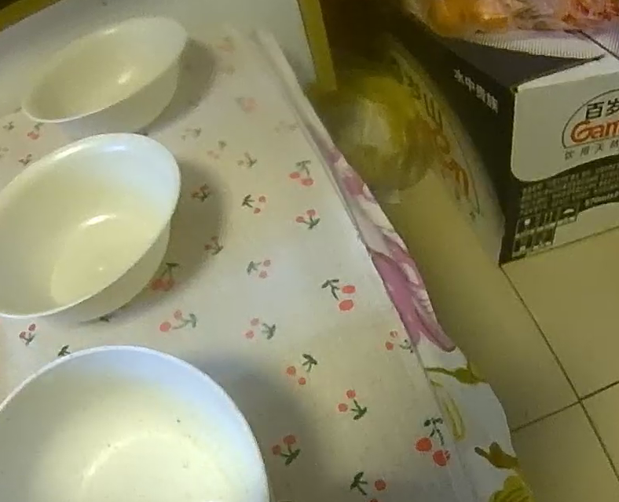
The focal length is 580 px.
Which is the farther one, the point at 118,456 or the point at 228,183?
the point at 228,183

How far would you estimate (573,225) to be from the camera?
2.012 feet

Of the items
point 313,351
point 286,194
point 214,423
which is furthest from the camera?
point 286,194

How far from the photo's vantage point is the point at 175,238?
299 millimetres

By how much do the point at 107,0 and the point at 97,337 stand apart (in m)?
0.29

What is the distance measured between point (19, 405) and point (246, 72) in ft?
0.90

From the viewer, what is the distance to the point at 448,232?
68.0 cm

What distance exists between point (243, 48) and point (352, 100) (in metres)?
0.28

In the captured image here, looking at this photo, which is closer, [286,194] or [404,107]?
[286,194]

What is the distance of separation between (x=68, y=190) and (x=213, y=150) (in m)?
0.09

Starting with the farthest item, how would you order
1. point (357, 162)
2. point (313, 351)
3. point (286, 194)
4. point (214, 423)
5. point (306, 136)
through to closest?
point (357, 162)
point (306, 136)
point (286, 194)
point (313, 351)
point (214, 423)

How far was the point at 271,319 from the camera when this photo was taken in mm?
254

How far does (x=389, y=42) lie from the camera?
0.66 metres

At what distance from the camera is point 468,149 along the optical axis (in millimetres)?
593

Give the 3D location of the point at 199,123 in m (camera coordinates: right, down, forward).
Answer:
(-0.066, -0.081, 0.356)

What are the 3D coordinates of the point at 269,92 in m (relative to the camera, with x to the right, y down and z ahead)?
(-0.023, -0.100, 0.359)

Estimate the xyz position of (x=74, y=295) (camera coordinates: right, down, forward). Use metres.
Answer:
(-0.120, 0.020, 0.285)

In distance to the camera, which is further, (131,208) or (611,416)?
(611,416)

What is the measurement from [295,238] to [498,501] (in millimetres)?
149

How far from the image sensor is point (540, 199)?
22.36 inches

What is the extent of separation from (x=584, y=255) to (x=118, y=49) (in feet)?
1.73

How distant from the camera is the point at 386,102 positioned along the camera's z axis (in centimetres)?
67.4

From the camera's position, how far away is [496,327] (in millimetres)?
593
